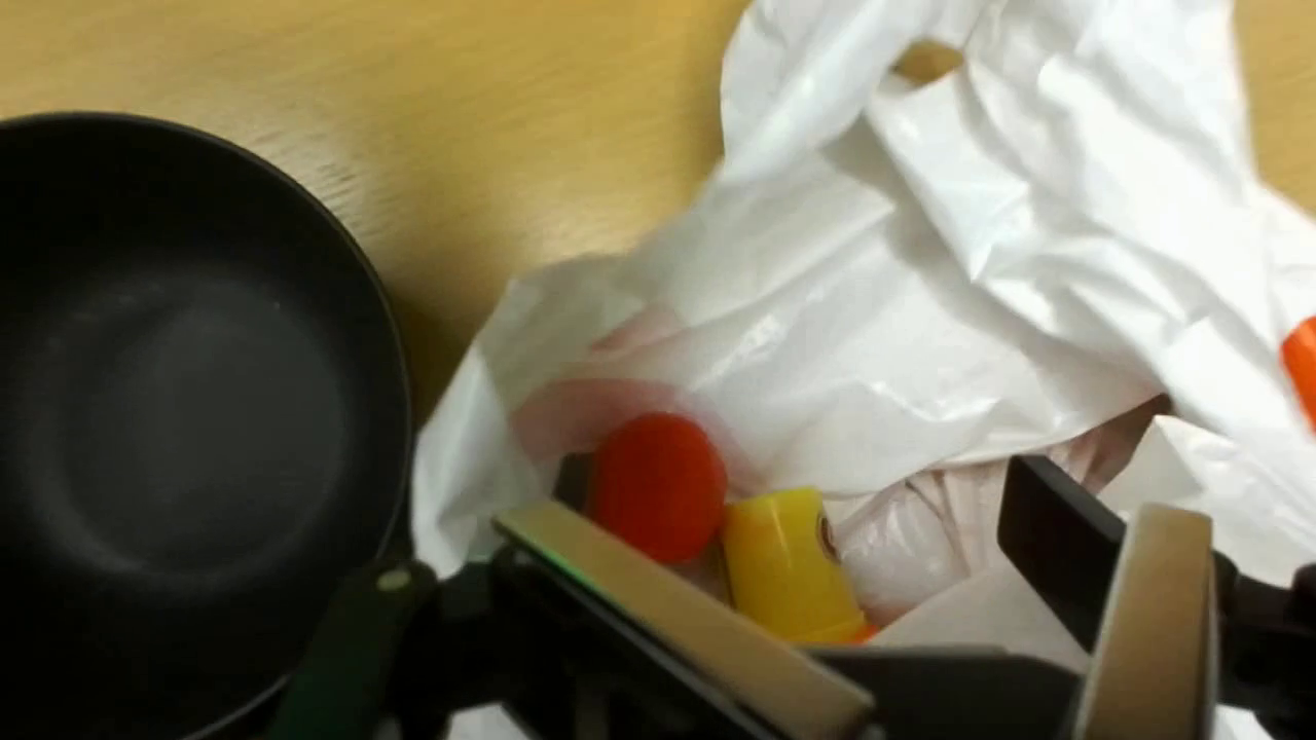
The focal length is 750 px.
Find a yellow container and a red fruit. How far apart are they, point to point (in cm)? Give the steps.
Yellow container: pixel (793, 594), depth ≈ 24.7 cm
Red fruit: pixel (660, 474), depth ≈ 24.5 cm
Offset in the image plane ≈ 5.9 cm
Depth offset = 24.7 − 24.5 = 0.2 cm
Total distance = √(offset in the image plane² + depth offset²) = √(5.9² + 0.2²) = 5.9 cm
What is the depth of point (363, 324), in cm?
25.1
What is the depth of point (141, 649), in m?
0.238
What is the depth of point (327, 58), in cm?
27.5
